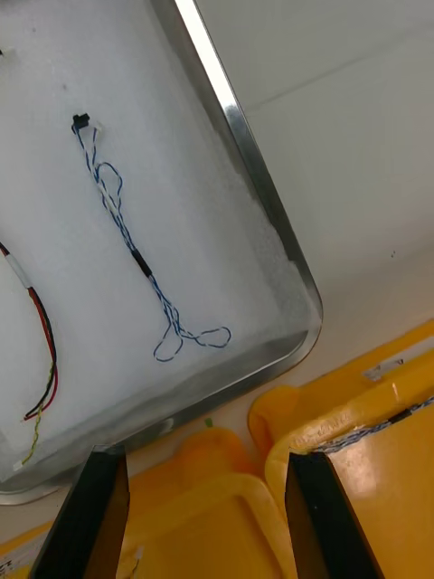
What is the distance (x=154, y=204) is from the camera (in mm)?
237

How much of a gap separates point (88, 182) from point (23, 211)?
1.75 inches

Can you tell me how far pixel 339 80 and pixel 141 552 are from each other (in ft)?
1.245

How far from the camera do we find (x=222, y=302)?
252 mm

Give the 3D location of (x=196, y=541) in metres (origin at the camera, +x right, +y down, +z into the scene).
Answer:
(-0.010, 0.199, 0.279)

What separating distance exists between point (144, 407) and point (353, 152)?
236mm

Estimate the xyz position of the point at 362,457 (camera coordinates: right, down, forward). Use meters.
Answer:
(0.126, 0.139, 0.292)

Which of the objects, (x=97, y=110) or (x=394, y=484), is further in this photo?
(x=394, y=484)

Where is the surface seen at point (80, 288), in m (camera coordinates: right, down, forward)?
(-0.086, -0.001, 0.237)

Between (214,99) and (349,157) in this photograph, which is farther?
(349,157)

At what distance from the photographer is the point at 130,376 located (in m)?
0.250

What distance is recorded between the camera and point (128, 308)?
0.799 feet

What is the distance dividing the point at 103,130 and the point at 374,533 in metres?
0.384

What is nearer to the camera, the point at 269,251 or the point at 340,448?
the point at 269,251

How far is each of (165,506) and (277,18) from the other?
1.033ft

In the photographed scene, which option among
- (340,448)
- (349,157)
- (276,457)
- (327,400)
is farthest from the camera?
(340,448)

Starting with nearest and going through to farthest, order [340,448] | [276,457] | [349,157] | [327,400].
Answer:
[276,457] < [327,400] < [349,157] < [340,448]

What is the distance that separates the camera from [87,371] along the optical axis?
0.805 ft

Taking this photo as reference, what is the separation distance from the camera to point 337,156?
10.08 inches

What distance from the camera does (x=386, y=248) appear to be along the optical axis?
27.1 centimetres

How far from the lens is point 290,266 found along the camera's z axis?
229mm

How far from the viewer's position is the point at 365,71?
0.250 meters

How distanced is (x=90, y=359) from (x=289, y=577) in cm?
19.0
